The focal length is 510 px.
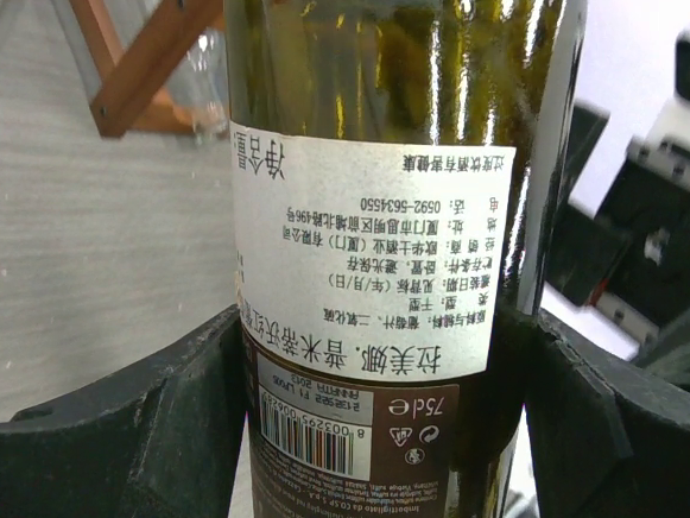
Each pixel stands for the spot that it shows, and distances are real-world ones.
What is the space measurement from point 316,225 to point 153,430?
0.151ft

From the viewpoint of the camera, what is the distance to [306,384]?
103 millimetres

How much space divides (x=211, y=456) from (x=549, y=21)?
114 millimetres

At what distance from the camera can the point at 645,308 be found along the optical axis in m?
0.25

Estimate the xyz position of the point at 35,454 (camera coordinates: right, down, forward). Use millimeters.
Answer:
(-36, 23, 64)

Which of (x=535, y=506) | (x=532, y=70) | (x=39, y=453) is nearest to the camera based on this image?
(x=39, y=453)

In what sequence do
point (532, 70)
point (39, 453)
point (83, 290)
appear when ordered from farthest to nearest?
point (83, 290) > point (532, 70) > point (39, 453)

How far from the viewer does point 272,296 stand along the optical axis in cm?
10.5

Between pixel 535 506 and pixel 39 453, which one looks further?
pixel 535 506

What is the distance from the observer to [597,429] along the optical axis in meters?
0.09

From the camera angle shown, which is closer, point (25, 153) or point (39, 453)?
point (39, 453)

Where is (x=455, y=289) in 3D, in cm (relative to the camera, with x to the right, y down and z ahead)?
(2.1, 0.6, 9.4)

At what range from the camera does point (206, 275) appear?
1.291 ft

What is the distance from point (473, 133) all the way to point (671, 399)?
5.5 centimetres

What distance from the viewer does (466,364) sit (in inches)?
3.92

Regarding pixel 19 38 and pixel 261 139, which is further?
pixel 19 38

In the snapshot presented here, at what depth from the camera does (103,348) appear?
12.50 inches

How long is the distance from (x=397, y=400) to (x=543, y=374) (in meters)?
0.04

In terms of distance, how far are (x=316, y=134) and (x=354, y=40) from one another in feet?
0.05

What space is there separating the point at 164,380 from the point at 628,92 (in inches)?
28.14

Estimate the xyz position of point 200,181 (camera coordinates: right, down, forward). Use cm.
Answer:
(-11.7, -6.3, 43.2)

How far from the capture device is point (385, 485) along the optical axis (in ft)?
0.34

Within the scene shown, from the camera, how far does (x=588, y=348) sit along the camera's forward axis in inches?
4.24
